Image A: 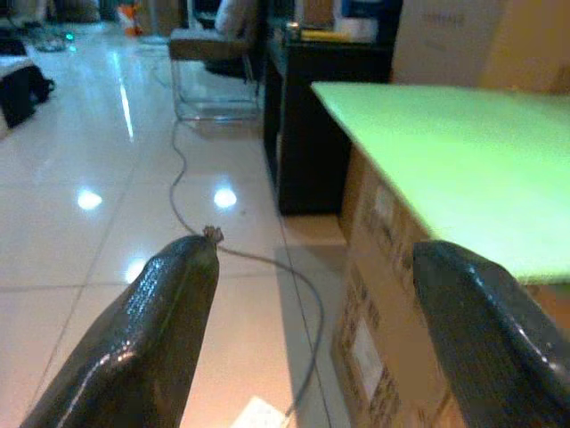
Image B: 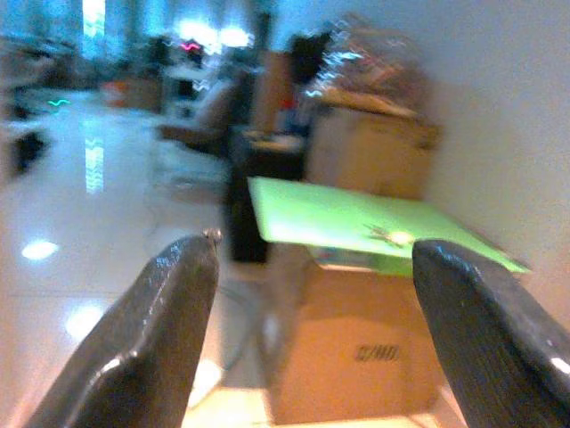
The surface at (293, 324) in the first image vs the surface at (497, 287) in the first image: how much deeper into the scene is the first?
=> 79.9 centimeters.
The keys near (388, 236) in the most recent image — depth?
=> 86.6 centimeters.
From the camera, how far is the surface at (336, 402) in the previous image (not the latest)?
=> 72.6 centimeters.
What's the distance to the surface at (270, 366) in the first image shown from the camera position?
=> 78.2 centimeters.
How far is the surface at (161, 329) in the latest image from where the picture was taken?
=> 6.4 centimeters.
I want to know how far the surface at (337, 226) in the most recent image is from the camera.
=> 89.3 centimeters.
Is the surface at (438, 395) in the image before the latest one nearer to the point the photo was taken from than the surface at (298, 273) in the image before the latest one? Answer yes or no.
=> Yes.
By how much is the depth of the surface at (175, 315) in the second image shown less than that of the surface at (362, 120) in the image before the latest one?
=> 36.9 centimeters.
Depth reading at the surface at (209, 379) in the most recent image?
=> 102.3 centimeters.
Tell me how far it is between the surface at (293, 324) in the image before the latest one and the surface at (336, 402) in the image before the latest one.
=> 20.1 centimeters.
